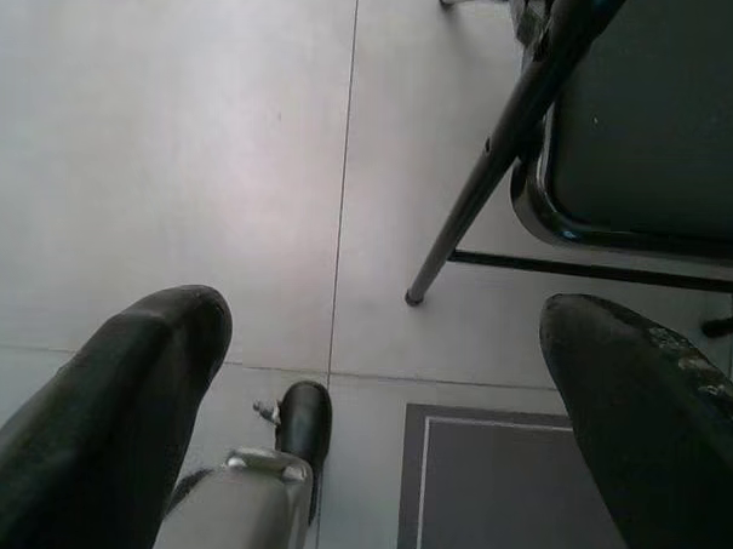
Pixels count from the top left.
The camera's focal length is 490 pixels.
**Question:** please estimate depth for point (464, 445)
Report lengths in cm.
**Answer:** Roughly 65.4 cm.

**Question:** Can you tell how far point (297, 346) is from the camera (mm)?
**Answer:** 657 mm or so.

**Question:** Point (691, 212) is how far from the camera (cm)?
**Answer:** 28.5 cm, roughly.

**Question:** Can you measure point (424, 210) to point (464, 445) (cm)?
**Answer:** The distance is about 31.7 cm.

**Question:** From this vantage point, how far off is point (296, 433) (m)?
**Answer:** I'd estimate 0.604 m.

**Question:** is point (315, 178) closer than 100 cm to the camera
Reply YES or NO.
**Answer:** YES.

